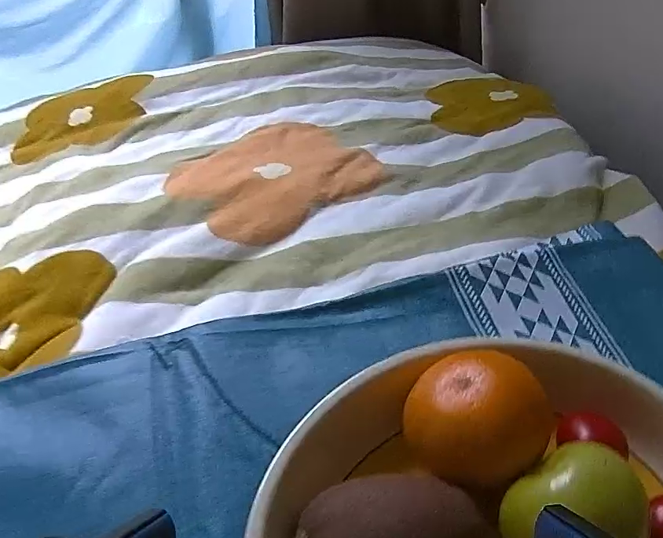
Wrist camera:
How far into the scene is the spot at (x=537, y=231), counting from the camera? -> 0.671 metres
Of the spot at (x=184, y=247) and the spot at (x=298, y=515), which one is farther from the camera? -> the spot at (x=184, y=247)
i need the depth for the spot at (x=443, y=155) -> 0.827 metres
How big is the depth gap between the spot at (x=335, y=39) and the spot at (x=406, y=286)? -> 0.921 metres
Is distance camera to the spot at (x=34, y=412) smaller than 0.4 metres? Answer yes or no. -> yes
Now find how far the spot at (x=298, y=515) is from the spot at (x=406, y=286). -> 0.160 metres
